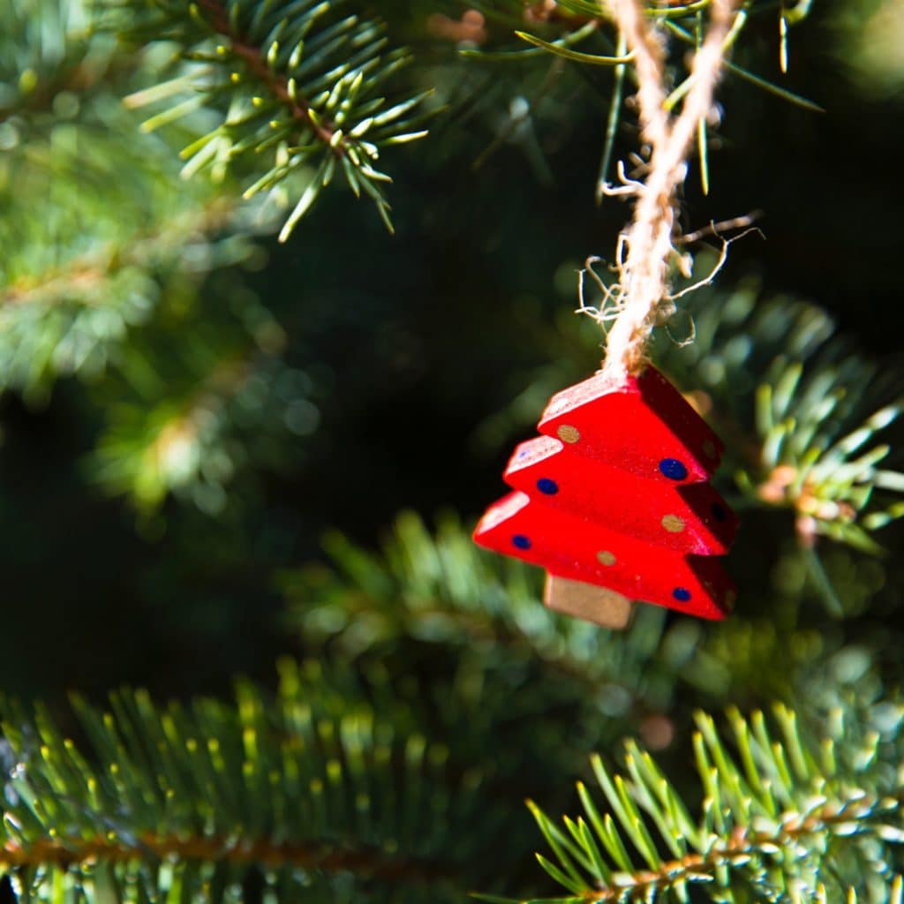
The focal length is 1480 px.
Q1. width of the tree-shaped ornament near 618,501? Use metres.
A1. Around 0.037 m across.

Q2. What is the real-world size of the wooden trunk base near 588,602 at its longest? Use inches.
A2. Roughly 0.6 in.

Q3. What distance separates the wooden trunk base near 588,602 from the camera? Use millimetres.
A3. Roughly 245 mm from the viewpoint.

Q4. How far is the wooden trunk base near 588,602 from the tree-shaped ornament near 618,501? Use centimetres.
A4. About 2.9 cm, straight-line.

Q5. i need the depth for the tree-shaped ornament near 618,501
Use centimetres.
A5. About 22.2 cm from the camera.

